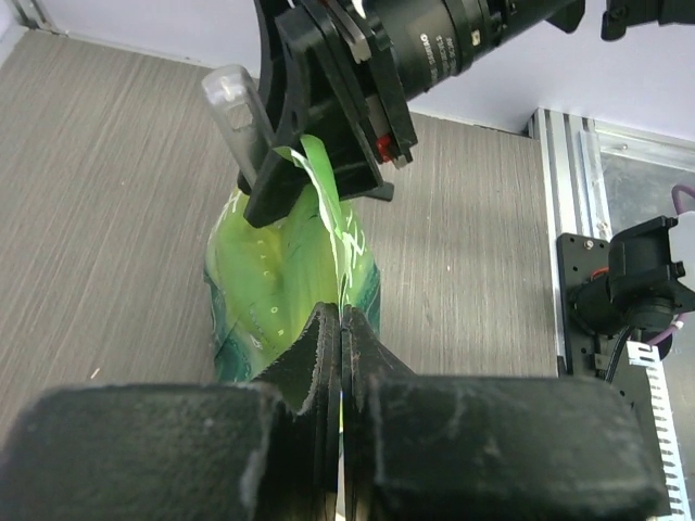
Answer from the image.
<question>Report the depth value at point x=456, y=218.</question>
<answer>52.5 cm</answer>
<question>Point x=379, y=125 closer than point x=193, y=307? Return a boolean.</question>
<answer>True</answer>
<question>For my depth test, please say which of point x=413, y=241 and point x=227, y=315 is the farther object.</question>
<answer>Point x=413, y=241</answer>
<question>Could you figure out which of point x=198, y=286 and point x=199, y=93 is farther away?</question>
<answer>Point x=199, y=93</answer>
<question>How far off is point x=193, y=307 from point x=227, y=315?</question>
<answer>17.0 cm</answer>
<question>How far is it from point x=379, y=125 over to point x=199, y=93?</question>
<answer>41.9 cm</answer>
